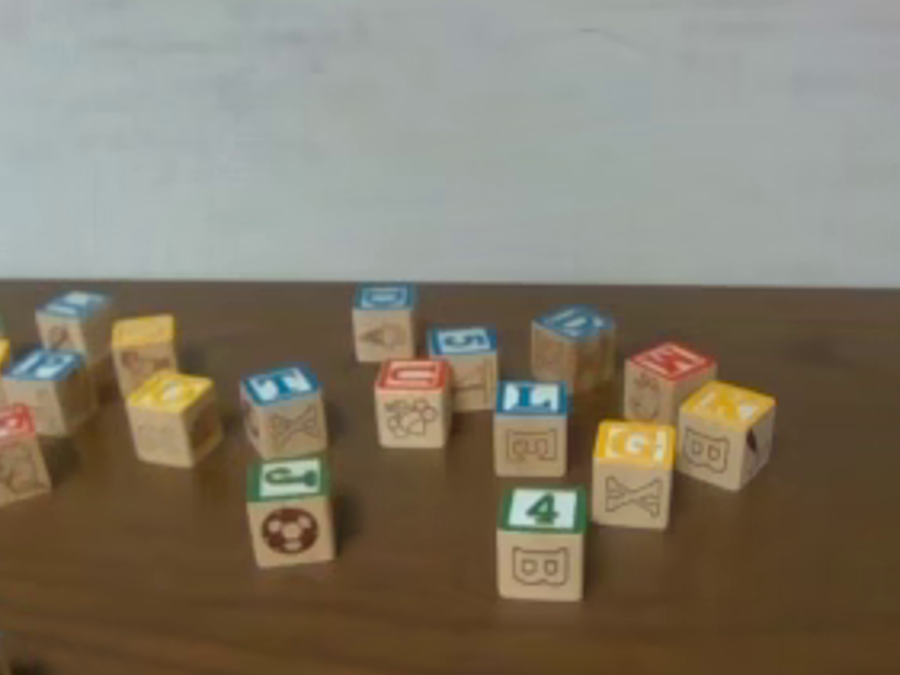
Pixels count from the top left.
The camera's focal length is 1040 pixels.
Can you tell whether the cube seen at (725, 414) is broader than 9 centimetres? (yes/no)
No
